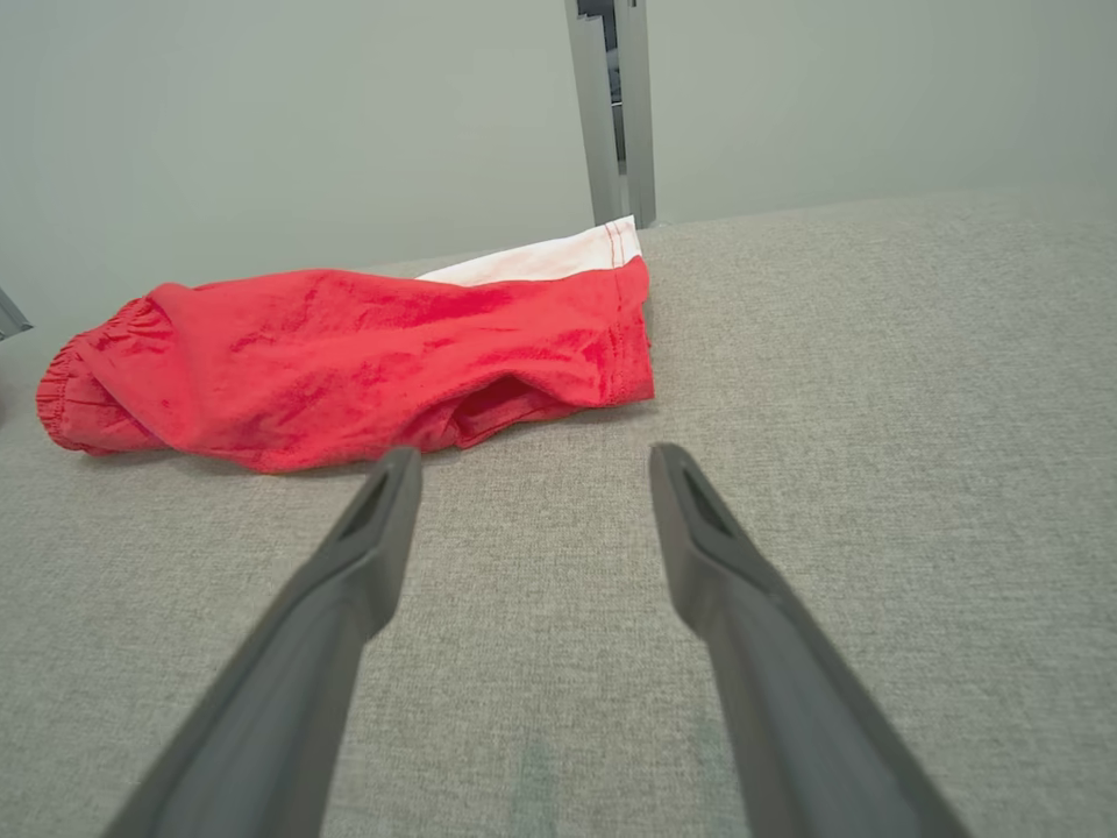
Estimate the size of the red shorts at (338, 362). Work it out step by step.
Physical size ≈ 30.5 cm
Endpoints: (37, 406), (643, 319)
Size in the image = √((643 − 37)² + (406 − 319)²) = 612 px
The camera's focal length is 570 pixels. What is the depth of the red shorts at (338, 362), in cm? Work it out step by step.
Distance = focal length × physical size ÷ size in the image = 570 × 30.5 ÷ 612 = 28.4 cm
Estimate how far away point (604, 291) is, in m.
0.31
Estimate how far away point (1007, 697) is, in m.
0.15
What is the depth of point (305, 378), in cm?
26.1
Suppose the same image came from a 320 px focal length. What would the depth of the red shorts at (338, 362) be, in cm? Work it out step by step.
Distance = focal length × physical size ÷ size in the image = 320 × 30.5 ÷ 612 = 15.9 cm
